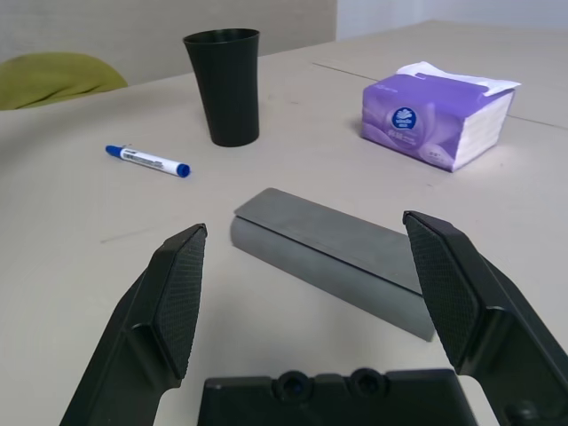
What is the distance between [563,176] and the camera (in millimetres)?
328

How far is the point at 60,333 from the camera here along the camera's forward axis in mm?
219

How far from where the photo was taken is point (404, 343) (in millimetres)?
200

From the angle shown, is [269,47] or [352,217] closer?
[352,217]

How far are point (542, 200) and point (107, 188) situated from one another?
41.3 centimetres

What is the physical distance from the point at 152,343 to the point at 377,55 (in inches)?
30.16

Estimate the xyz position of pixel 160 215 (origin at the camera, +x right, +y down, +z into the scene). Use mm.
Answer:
(-109, 4, 318)

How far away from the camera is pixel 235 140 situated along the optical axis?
41.7cm

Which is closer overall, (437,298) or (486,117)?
(437,298)

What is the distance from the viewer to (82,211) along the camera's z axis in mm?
328

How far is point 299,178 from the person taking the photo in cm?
35.5

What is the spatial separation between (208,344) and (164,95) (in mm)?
498

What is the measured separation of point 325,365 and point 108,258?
187 millimetres

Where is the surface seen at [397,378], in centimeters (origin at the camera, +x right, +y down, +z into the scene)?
(2.1, 3.0, 6.2)

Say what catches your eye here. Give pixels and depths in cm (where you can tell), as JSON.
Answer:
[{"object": "purple tissue pack", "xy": [439, 121], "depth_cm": 32.7}, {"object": "grey glasses case", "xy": [333, 254]}]

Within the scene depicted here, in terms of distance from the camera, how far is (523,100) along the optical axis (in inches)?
18.82

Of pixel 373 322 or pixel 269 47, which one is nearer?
pixel 373 322

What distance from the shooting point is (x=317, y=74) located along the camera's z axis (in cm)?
63.5
